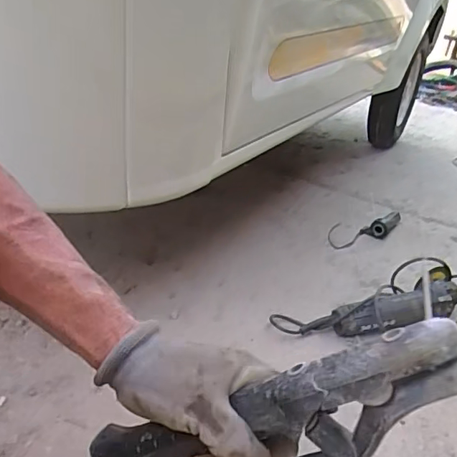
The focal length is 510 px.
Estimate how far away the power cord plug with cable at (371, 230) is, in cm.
133.2
